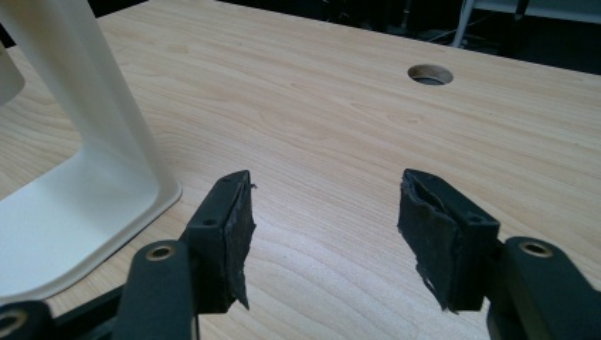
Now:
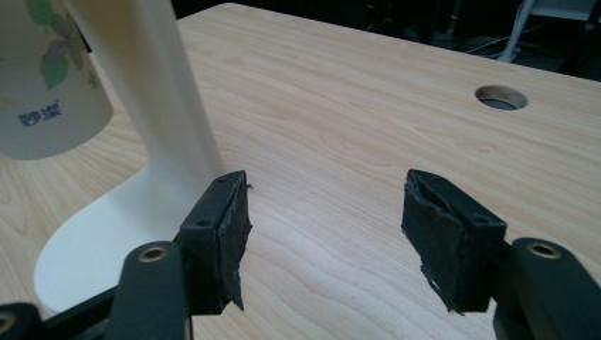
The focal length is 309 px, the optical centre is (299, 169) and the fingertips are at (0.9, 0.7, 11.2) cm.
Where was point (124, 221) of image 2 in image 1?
[54, 205]
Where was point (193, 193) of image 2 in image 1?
[131, 176]
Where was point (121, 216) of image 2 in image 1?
[52, 200]
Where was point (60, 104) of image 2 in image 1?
out of view
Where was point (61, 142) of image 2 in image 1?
out of view
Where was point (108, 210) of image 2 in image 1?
[38, 196]
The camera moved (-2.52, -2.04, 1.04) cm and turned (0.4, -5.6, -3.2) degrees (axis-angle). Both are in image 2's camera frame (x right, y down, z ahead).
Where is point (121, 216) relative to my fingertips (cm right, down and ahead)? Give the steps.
In image 1: (52, 200)
Lens distortion: small
Corrected for the turn = (52, 200) rotated by (-0.4, 5.6, 3.2) degrees = (97, 188)
Parallax in y = 188 − 216 = -28 px
Pixels from centre = 188 − 169 = 19 px
Depth = (focal length × move down − pixels from centre × move ahead) ÷ parallax = (309 × (-2.04) − 19 × 1.04) ÷ (-28) = (-630.36 − 19.76) ÷ (-28) = -650.12 ÷ (-28) = 23.2 cm
Right of the camera = (x − centre x) × depth ÷ focal length = (121 − 299) × 23.2 ÷ 309 = -13.4 cm
Down from the camera = (y − centre y) × depth ÷ focal length = (216 − 169) × 23.2 ÷ 309 = 3.5 cm
From the fingertips = (right, down, depth) − fingertips = (-13.4, 3.5, 23.2) − (0.9, 0.7, 11.2) = (-14.3, 2.8, 12.0) cm
Between the fingers? no
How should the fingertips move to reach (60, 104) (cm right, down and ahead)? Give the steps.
In image 1: out of view, so can't triangulate
Depth by eye ≈ 13.3 cm
Right of the camera ≈ -10.4 cm
Down from the camera ≈ -2.9 cm
From the fingertips = (right, down, depth) − fingertips = (-10.4, -2.9, 13.3) − (0.9, 0.7, 11.2) = (-11.3, -3.6, 2.1) cm
Between the fingers? no
